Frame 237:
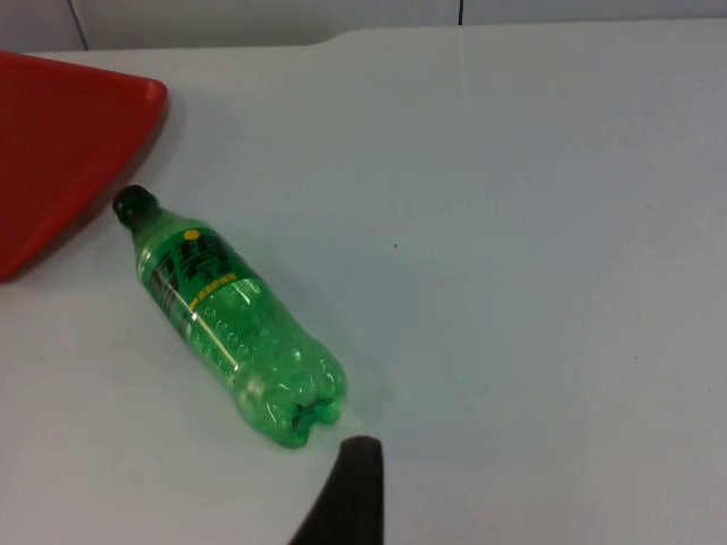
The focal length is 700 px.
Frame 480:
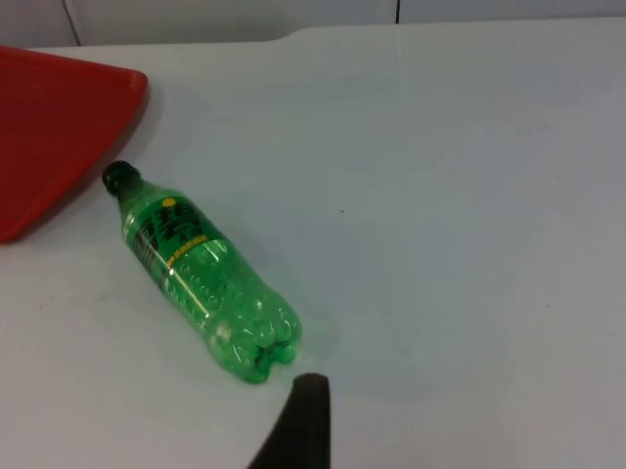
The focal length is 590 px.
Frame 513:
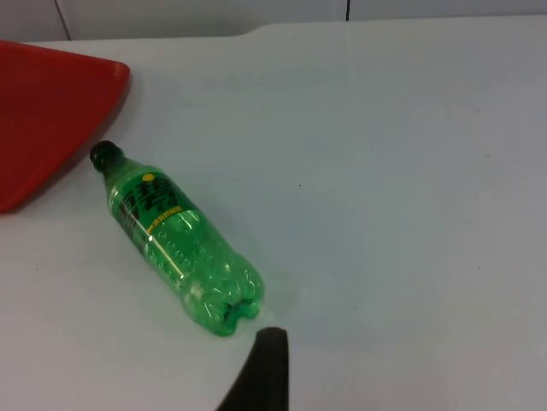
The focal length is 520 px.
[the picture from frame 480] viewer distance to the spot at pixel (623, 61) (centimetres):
66
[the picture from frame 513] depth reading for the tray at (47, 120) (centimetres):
61
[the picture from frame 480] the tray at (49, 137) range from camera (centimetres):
61
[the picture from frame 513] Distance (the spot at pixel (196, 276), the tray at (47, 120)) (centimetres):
32
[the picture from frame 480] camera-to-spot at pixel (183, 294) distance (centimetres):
43
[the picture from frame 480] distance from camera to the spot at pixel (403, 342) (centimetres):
44
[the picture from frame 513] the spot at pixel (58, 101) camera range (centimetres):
63
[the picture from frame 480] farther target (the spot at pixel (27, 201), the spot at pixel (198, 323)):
spot at pixel (27, 201)
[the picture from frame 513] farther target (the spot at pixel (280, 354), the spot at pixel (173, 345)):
spot at pixel (173, 345)
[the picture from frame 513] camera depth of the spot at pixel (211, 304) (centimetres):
41
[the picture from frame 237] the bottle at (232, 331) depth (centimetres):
43
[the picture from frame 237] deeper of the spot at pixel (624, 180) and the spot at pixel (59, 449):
spot at pixel (624, 180)
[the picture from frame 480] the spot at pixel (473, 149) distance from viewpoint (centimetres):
58
